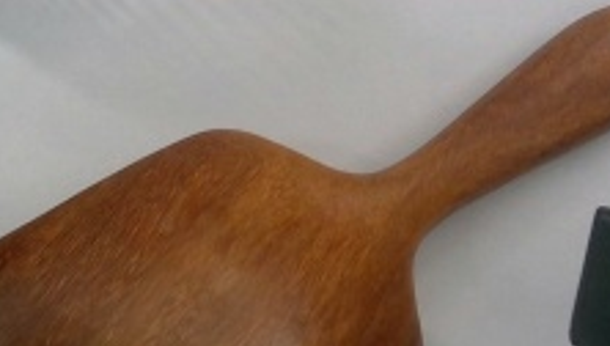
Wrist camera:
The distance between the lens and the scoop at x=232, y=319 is 11.6 centimeters.
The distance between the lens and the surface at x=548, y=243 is 17.2 centimeters.
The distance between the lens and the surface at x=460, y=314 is 16.5 centimeters.
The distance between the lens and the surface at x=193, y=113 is 17.6 centimeters.
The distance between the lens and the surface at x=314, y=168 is 13.9 centimeters.
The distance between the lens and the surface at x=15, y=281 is 11.2 centimeters.
